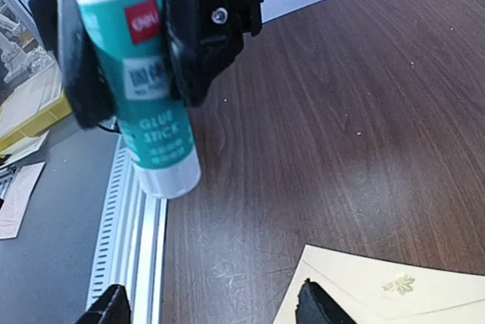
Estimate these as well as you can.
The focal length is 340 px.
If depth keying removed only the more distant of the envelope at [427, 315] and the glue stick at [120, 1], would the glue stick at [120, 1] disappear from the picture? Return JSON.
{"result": "no"}
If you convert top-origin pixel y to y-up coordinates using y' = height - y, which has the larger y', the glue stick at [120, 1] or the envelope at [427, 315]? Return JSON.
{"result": "the glue stick"}
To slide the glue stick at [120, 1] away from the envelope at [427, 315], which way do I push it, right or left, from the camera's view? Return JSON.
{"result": "left"}
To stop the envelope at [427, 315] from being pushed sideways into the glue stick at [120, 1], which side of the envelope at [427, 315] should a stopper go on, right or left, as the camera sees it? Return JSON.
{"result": "left"}
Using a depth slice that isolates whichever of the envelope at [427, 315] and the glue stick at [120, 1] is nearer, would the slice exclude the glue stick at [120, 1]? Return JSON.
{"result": "no"}
